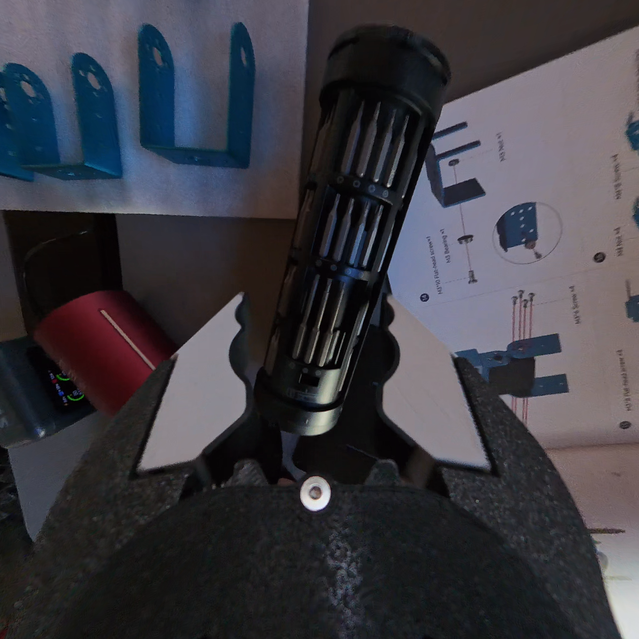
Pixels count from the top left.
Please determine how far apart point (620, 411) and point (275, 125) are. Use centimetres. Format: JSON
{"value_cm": 25.9}
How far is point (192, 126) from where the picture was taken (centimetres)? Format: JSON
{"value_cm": 17.1}
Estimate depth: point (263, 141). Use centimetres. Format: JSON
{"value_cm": 16.5}
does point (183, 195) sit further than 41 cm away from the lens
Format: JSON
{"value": false}
